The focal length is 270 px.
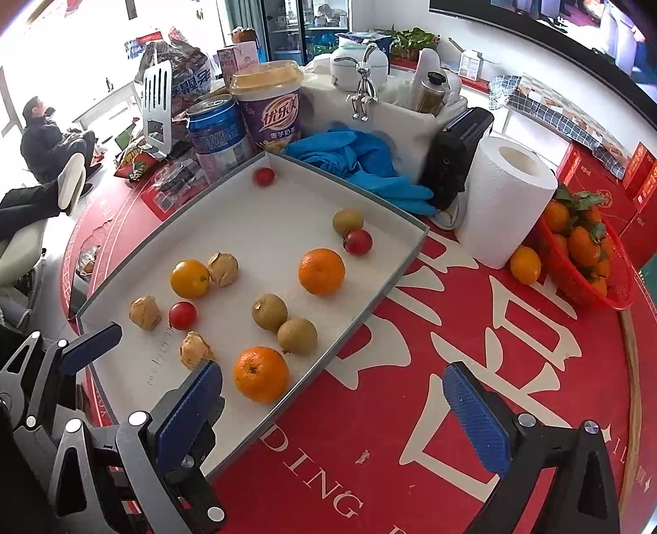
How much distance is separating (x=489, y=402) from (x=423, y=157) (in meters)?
0.23

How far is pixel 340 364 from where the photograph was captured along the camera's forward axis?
18.2 centimetres

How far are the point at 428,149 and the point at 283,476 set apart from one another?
30.0 cm

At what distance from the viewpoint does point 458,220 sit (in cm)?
22.5

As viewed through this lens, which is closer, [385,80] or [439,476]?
[439,476]

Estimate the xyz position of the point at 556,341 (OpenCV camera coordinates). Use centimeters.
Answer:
(21.3, 6.4, 17.3)

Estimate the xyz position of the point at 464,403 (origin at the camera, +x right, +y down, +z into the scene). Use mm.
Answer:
(52, 51, 82)

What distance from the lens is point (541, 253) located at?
21.0 centimetres

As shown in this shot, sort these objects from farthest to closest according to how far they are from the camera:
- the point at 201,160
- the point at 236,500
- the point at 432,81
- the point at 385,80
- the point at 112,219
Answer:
the point at 112,219 → the point at 201,160 → the point at 385,80 → the point at 432,81 → the point at 236,500

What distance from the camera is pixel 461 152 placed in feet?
0.67

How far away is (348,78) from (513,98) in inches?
51.32

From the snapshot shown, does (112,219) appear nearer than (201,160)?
No

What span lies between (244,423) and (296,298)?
10.5 cm

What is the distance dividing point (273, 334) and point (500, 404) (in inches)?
6.35

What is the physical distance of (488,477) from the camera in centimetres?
11.9

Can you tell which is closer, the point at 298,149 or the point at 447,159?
the point at 447,159

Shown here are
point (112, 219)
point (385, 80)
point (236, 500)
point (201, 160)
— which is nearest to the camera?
point (236, 500)

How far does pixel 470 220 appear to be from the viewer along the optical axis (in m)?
0.21

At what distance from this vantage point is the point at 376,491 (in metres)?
0.13

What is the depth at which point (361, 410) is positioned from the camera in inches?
6.35

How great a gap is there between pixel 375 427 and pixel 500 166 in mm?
209

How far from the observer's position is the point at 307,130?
299mm

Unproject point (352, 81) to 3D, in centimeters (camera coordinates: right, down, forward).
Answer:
(2.3, -18.5, 21.7)
